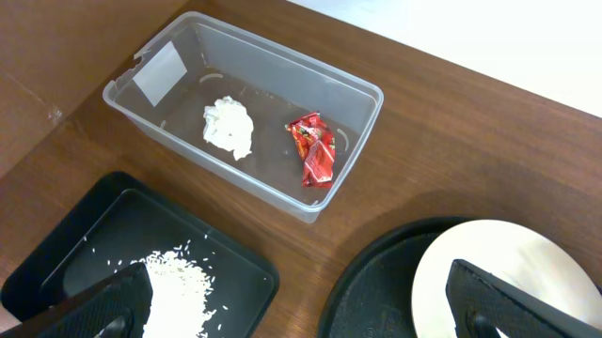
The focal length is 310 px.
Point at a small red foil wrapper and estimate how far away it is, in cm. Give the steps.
Position in the image: (310, 130)
Endpoints: (300, 155), (334, 145)
Size in pixels = √((334 - 300)² + (155 - 145)²) = 35 px
True size ≈ 5.1 cm
Depth = focal length × true size / size in pixels = 310 × 5.1 / 35 = 45.2 cm
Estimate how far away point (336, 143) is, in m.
0.455
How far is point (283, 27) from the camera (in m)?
0.570
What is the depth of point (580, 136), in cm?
46.5
